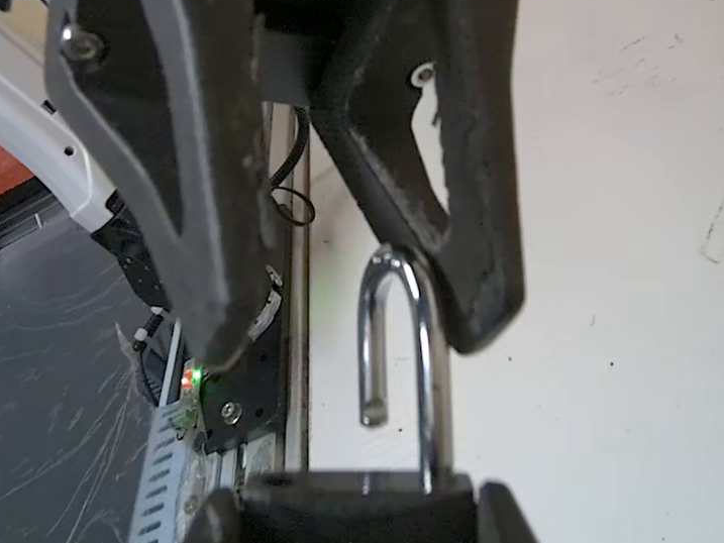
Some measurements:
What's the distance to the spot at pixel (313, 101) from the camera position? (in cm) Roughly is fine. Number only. 15
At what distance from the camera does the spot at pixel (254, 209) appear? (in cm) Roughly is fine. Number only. 8
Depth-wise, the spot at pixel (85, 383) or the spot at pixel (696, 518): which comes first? spot at pixel (696, 518)
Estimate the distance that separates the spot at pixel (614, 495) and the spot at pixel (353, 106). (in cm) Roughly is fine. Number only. 27
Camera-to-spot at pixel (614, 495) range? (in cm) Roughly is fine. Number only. 34
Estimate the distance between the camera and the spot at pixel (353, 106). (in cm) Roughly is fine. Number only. 14
